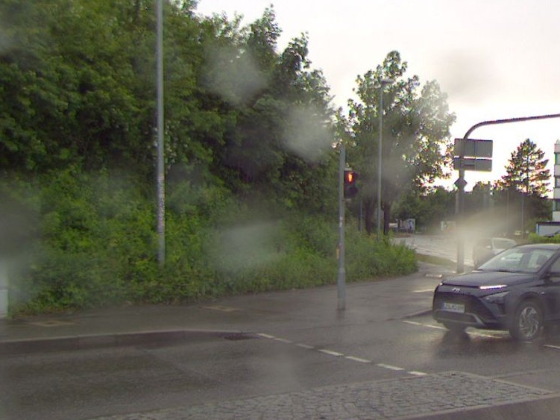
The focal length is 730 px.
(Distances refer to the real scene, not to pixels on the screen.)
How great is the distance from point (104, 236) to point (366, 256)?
9.72 meters

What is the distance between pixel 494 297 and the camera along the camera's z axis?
37.2 feet

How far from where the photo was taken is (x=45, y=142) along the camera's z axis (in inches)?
676

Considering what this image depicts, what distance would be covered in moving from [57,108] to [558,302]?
12224 mm

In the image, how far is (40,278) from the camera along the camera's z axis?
13.5 meters

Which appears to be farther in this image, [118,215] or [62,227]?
[118,215]

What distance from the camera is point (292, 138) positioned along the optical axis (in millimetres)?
24413

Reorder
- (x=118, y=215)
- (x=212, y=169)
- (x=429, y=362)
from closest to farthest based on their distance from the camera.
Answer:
1. (x=429, y=362)
2. (x=118, y=215)
3. (x=212, y=169)

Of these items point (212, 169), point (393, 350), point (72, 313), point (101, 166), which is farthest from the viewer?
point (212, 169)

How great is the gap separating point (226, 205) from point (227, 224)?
1313mm

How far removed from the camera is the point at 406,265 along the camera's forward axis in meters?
25.2

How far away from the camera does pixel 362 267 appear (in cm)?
2222

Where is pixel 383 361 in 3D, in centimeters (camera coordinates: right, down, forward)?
(124, 174, 864)

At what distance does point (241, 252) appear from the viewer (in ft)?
59.8

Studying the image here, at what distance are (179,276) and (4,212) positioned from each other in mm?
3444

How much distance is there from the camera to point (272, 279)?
1841 cm

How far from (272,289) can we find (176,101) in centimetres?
543

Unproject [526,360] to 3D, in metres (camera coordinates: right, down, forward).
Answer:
(2.99, 1.76, 8.52)

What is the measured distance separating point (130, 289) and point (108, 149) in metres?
6.17

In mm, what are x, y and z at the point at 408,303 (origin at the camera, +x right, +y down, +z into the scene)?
(2624, 1852, 14738)

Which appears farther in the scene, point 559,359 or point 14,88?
point 14,88

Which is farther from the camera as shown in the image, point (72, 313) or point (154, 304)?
point (154, 304)

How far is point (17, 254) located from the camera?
44.4ft
